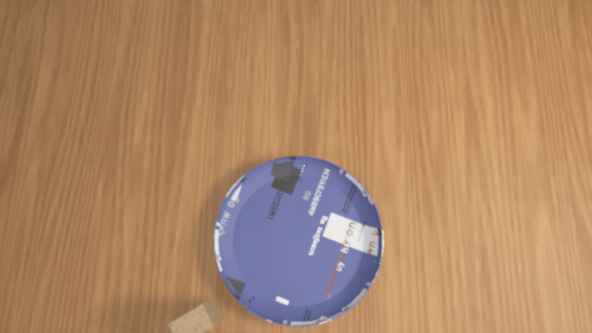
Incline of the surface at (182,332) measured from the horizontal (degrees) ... 0
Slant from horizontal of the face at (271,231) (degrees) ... 0
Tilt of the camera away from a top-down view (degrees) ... 16
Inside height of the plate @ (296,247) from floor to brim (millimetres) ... 15
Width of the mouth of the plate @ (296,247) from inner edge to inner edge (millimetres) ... 175
